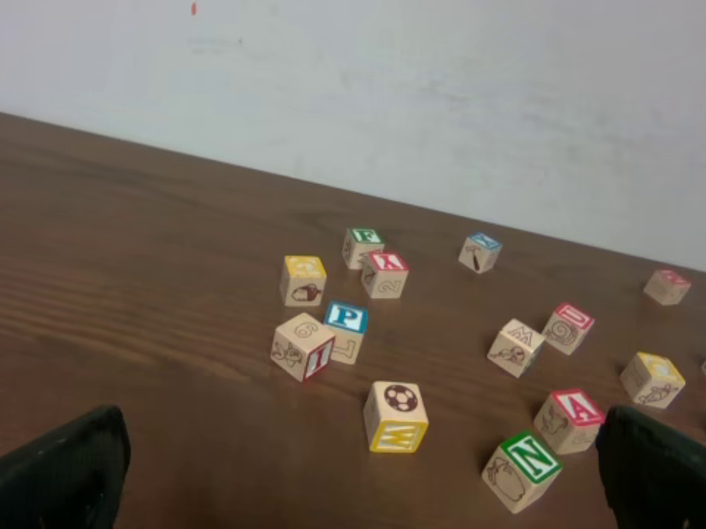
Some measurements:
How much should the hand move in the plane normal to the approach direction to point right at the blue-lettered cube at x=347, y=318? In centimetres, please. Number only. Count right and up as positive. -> (-1, -11)
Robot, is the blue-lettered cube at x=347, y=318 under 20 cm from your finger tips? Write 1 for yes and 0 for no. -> 0
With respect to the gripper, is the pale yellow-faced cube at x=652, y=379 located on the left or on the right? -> right
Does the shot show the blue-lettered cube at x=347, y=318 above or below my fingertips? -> above
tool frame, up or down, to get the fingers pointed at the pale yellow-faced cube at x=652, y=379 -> down
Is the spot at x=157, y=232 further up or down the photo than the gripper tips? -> up
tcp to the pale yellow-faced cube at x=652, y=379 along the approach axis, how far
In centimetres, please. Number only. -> 22
